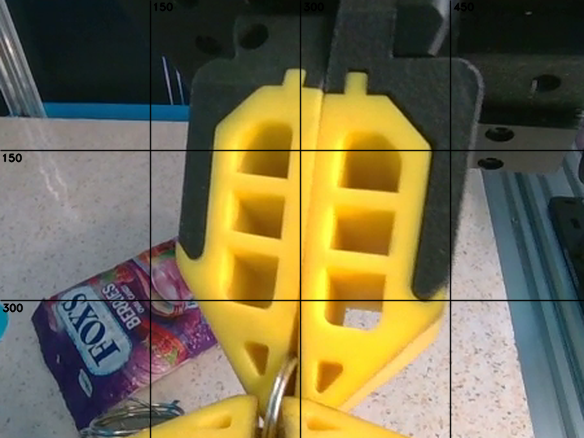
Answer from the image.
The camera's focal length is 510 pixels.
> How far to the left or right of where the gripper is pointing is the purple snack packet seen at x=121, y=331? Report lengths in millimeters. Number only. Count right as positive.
-113
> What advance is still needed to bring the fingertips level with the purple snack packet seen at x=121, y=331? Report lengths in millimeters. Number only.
238
